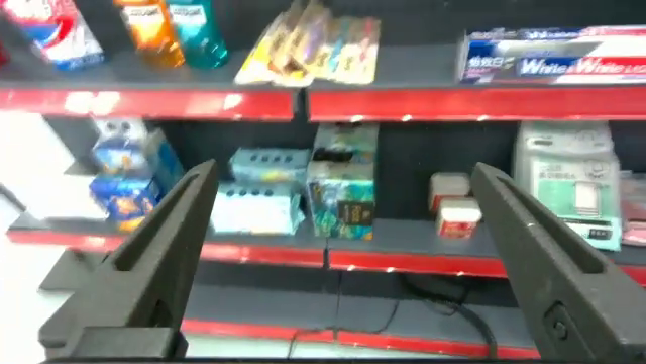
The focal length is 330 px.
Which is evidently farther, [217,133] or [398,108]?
[217,133]

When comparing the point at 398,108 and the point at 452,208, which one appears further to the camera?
the point at 452,208

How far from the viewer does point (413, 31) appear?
0.58m

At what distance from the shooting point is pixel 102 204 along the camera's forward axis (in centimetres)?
74.5

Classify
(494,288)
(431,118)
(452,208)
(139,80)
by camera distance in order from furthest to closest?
(494,288) → (452,208) → (139,80) → (431,118)

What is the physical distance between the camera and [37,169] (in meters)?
0.90

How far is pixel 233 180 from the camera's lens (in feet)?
3.00

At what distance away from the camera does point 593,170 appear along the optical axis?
70.4cm

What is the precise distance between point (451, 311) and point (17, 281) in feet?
5.27

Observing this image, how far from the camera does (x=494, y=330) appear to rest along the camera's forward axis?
3.084 ft

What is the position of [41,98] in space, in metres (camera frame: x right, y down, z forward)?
(-0.458, -0.140, 0.526)

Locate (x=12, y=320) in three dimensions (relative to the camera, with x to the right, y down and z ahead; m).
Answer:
(-1.120, 0.481, 1.168)

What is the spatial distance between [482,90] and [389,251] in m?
0.40

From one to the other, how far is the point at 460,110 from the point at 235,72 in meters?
0.35

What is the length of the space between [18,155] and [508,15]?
4.017ft

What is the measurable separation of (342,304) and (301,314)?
12.8 cm

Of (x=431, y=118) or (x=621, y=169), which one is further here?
(x=621, y=169)

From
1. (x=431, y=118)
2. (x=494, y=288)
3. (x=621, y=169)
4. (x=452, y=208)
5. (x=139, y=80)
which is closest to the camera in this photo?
(x=431, y=118)

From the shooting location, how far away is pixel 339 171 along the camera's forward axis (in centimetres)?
64.0

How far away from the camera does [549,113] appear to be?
0.44 meters

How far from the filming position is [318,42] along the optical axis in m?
0.54

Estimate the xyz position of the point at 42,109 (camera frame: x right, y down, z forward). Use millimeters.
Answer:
(-464, -124, 535)

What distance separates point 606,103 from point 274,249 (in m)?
0.62
